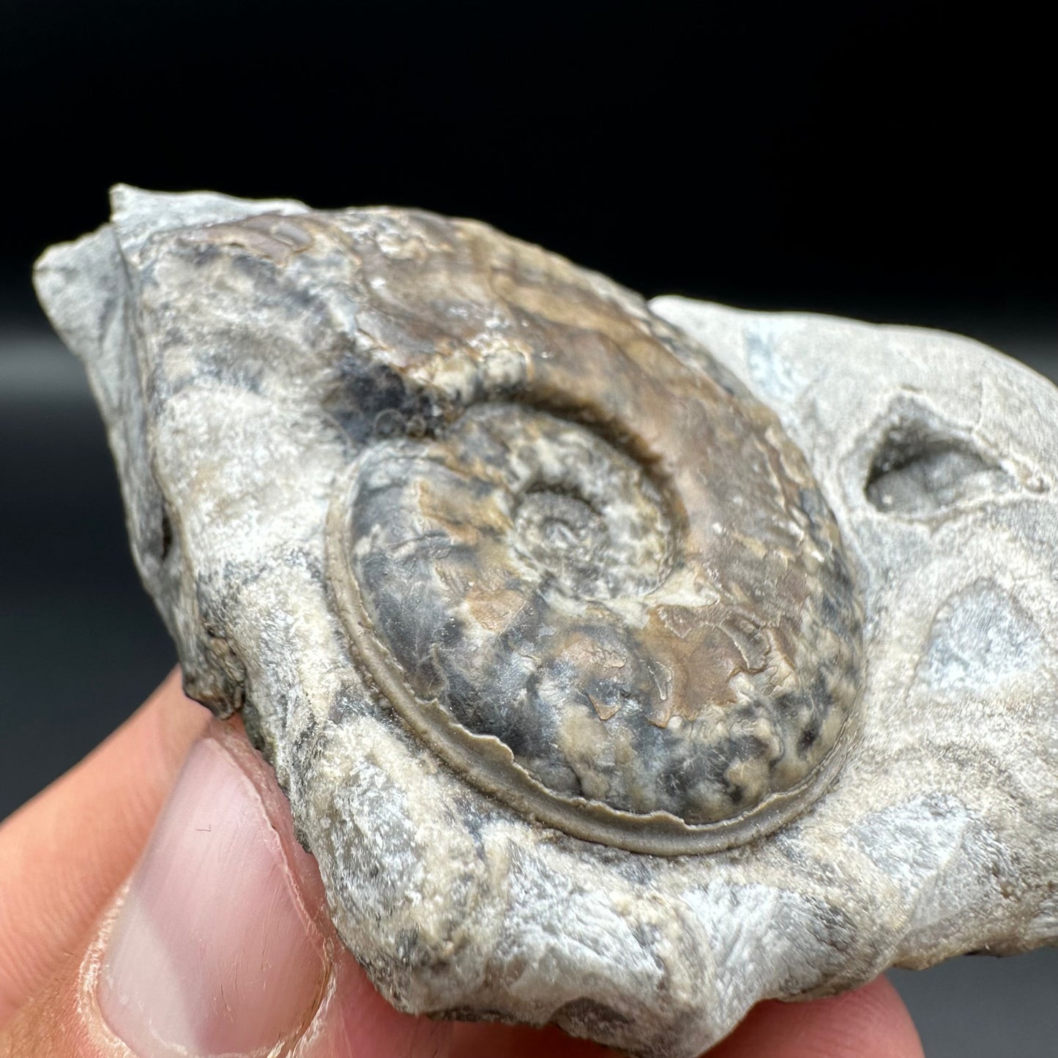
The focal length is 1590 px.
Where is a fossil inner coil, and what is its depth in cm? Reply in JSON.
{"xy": [582, 551], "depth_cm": 9.6}
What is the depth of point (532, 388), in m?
0.10
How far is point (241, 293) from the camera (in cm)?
9.8
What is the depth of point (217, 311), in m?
0.10
